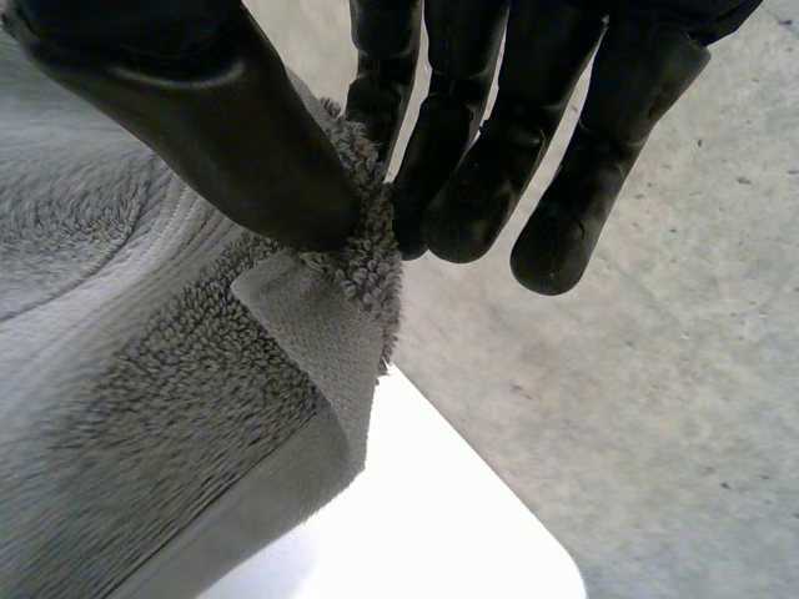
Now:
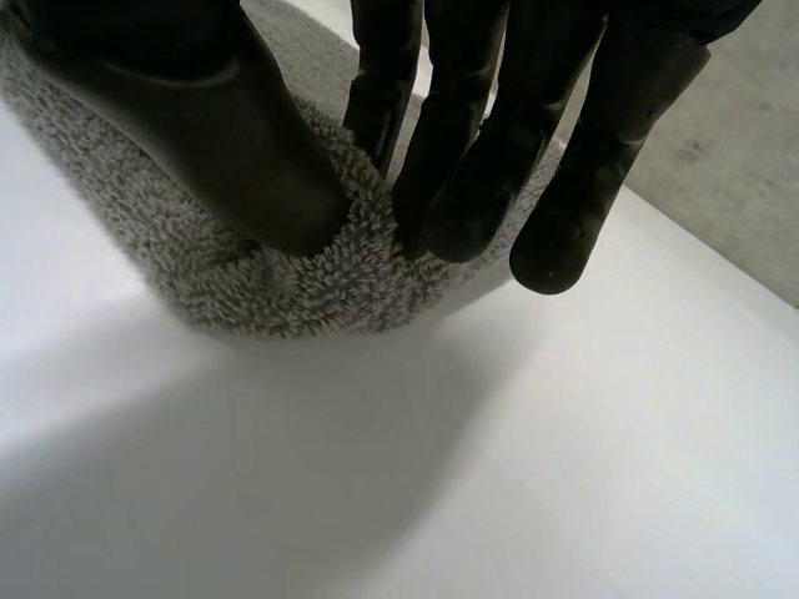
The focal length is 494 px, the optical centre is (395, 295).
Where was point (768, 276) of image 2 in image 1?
[440, 402]
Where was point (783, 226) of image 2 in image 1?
[450, 366]
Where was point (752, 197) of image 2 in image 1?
[431, 340]
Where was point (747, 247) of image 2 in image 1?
[428, 377]
